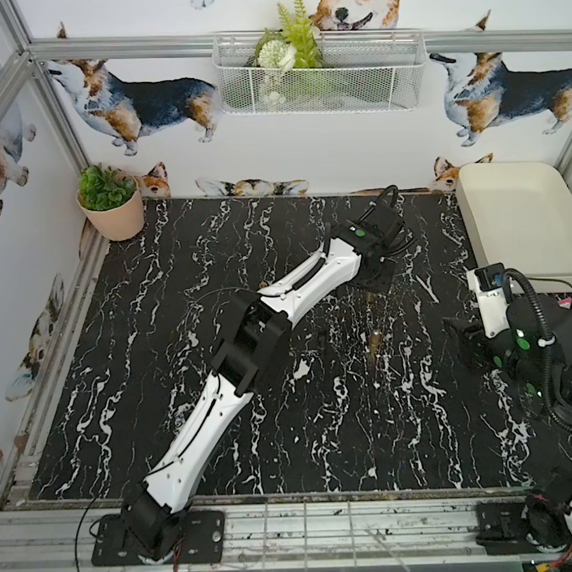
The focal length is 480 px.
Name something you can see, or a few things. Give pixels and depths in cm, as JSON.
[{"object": "small potted green plant", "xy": [111, 199], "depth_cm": 105.2}, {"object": "aluminium front rail frame", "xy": [369, 534], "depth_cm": 76.2}, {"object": "artificial fern with white flower", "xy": [293, 44], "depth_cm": 83.4}]
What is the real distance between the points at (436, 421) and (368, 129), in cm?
64.8
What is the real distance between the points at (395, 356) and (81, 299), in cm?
70.2
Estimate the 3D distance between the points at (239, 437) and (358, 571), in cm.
28.3
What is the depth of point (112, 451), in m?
0.841
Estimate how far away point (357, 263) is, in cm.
73.9
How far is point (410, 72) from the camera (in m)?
0.982
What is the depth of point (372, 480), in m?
0.808
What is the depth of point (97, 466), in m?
0.829
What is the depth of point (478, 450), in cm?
84.2
